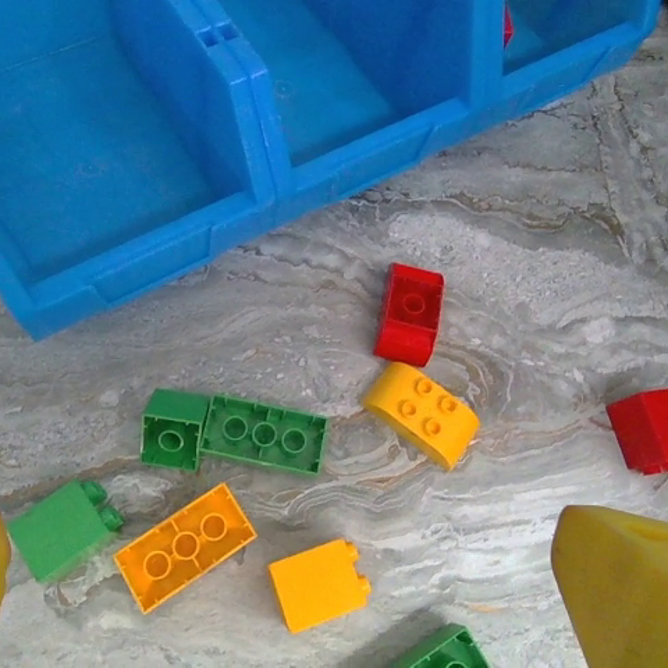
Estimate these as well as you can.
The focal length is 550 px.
<question>Find the distance between the small green brick @ column 174, row 414 and the camera.
A) 13.2 centimetres B) 61.0 centimetres C) 28.4 centimetres</question>
<answer>C)</answer>
<question>From the image, estimate how long the orange block @ column 169, row 557 really is.
A) 6.5 centimetres B) 10.5 centimetres</question>
<answer>A)</answer>
<question>Please report the distance between the lens and the orange block @ column 169, row 557.
A) 26.8 centimetres B) 13.4 centimetres C) 53.6 centimetres</question>
<answer>A)</answer>
<question>For my lab report, what is the width of the orange block @ column 169, row 557?
A) 3.1 centimetres B) 4.6 centimetres</question>
<answer>A)</answer>
<question>How wide must the gripper open to fit around the small green brick @ column 174, row 414?
A) 3.1 centimetres B) 1.9 centimetres</question>
<answer>A)</answer>
